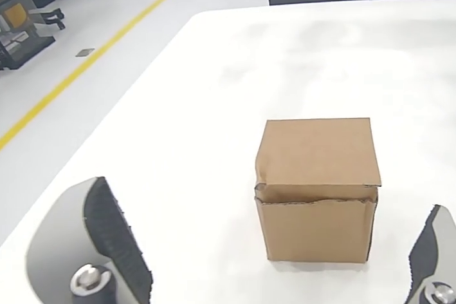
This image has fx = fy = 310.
Is the breadth of the carton located at x=318, y=227 smaller than 100 millimeters? Reply YES or NO.
Answer:
YES
Depth estimate for the carton located at x=318, y=227, please.
Answer:
Approximately 217 millimeters.
How long is the carton located at x=318, y=227 from one end to the other?
Answer:
Somewhere around 111 millimeters.
